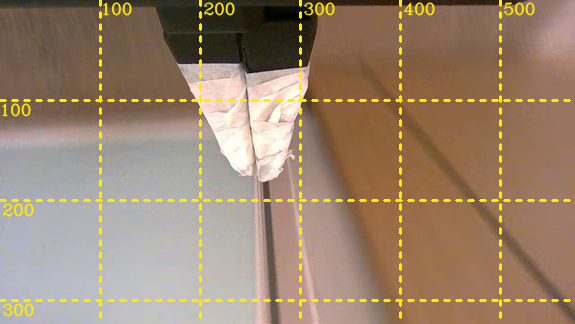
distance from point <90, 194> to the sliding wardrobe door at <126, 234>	6 inches
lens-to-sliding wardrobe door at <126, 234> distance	20 inches
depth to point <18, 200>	23 inches
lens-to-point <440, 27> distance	31 inches
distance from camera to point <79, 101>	33 inches
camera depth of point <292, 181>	23 inches
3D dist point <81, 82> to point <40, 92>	5 inches
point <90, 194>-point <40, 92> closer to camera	Point <90, 194>
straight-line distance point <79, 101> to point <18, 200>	14 inches
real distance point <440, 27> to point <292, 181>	24 inches
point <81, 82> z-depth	31 inches
